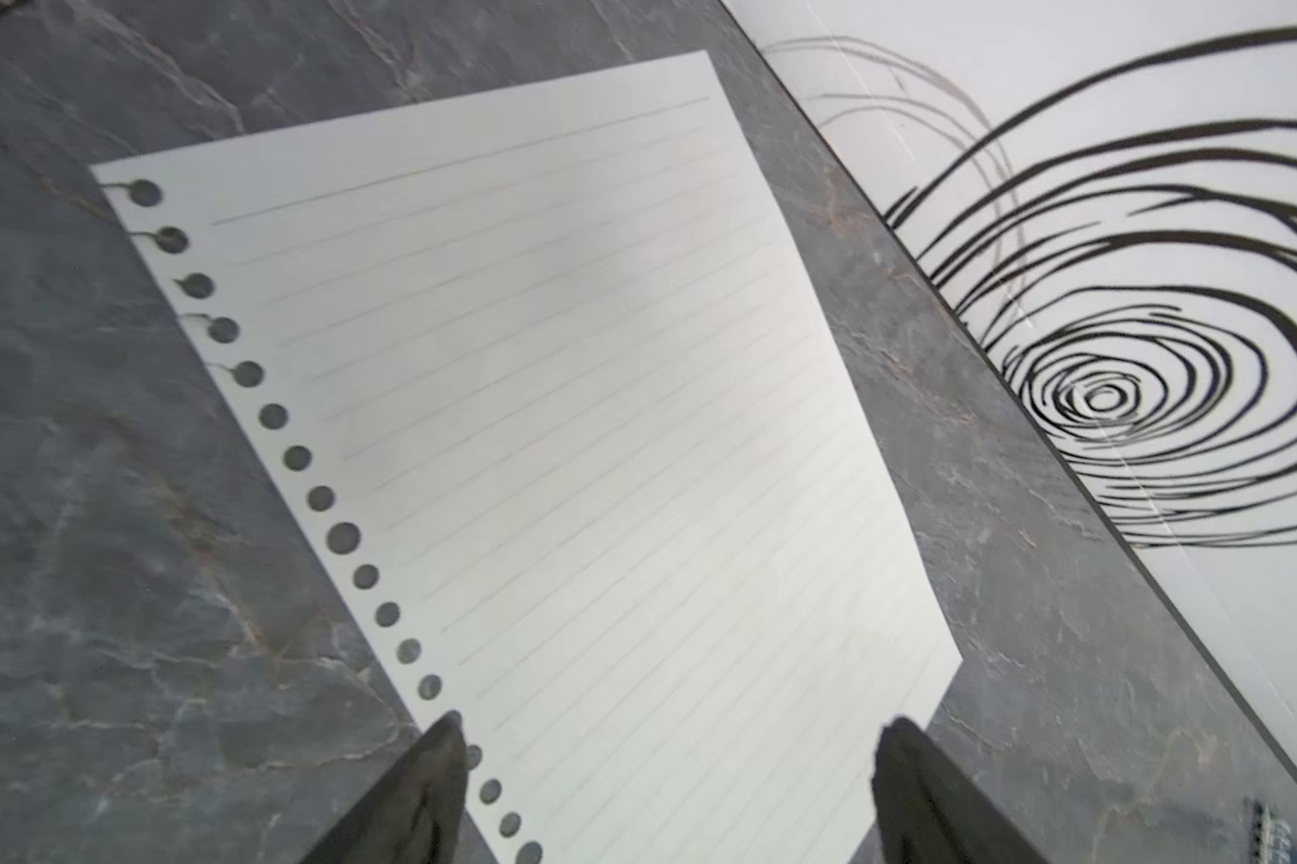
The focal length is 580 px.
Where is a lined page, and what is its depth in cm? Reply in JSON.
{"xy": [495, 306], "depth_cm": 15.3}
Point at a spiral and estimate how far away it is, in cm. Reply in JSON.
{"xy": [1221, 281], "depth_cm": 25.4}
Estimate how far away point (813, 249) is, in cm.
22.8
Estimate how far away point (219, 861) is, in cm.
11.0
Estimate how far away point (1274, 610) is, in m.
0.39
